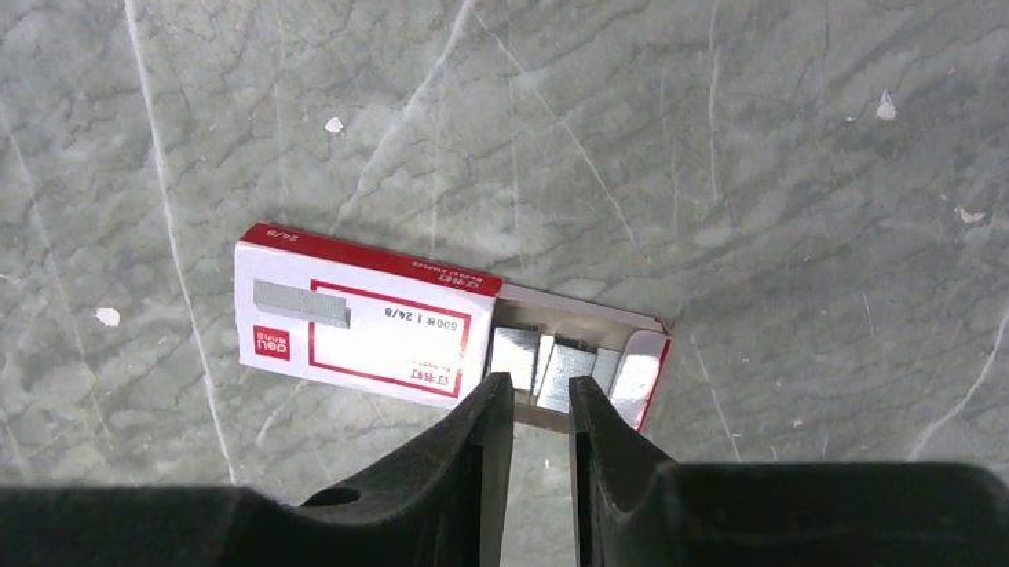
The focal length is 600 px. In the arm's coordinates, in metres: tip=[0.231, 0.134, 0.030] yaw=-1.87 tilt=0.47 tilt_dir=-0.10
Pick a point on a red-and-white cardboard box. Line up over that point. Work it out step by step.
Red-and-white cardboard box: pixel (404, 348)
Going straight down, the gripper lands at: (549, 353)
Error right in the image ~ -0.038 m
Error up in the image ~ 0.004 m
Image right, in the arm's axes = (cos(yaw), sin(yaw)) = (cos(-1.87), sin(-1.87)) = (-0.295, -0.956)
Image up, in the arm's axes = (-sin(yaw), cos(yaw)) = (0.956, -0.295)
Move = error right * image right + error up * image up = -0.038 * (-0.295, -0.956) + 0.004 * (0.956, -0.295) = (0.015, 0.035) m
New position = tip + move = (0.231, 0.134) + (0.015, 0.035) = (0.246, 0.169) m
Length of the move = sqrt(0.015**2 + 0.035**2) = 0.038 m
Lined up before the move (within 0.02 m)? 0.038 >= 0.02, so no
